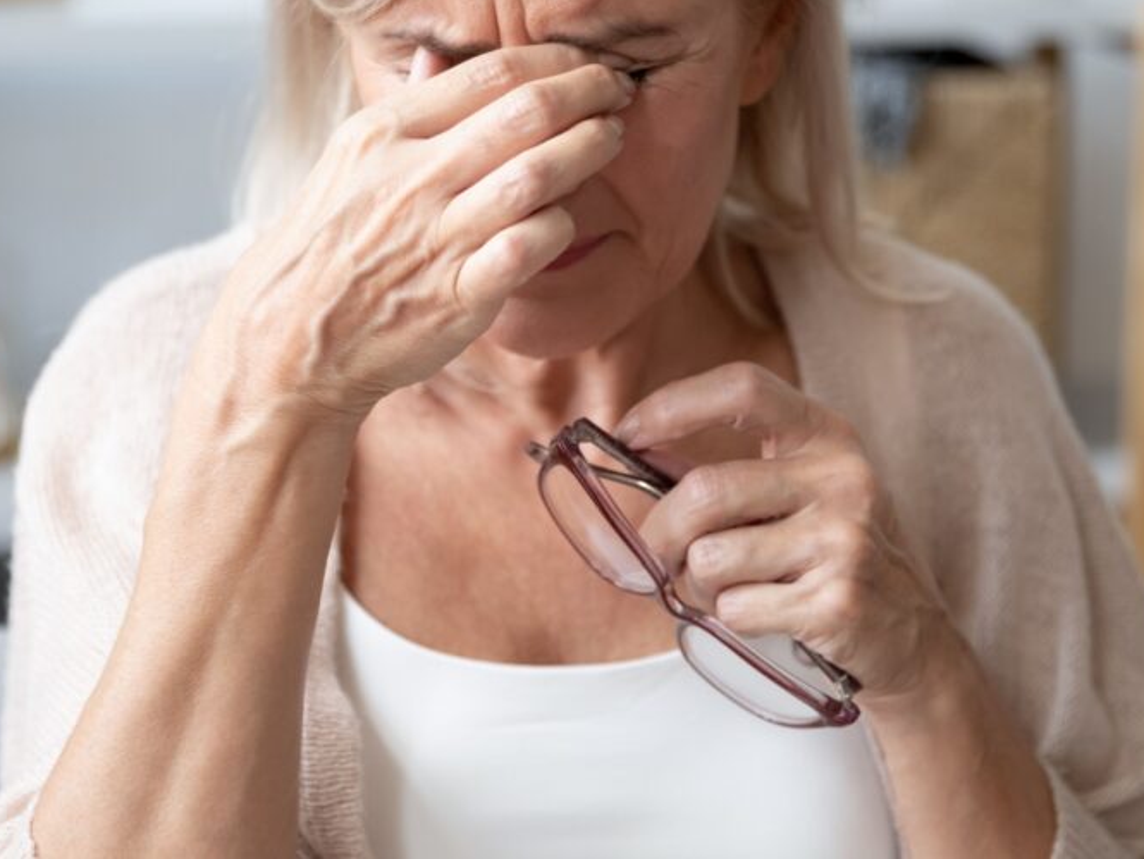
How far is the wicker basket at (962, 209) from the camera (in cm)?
236.3
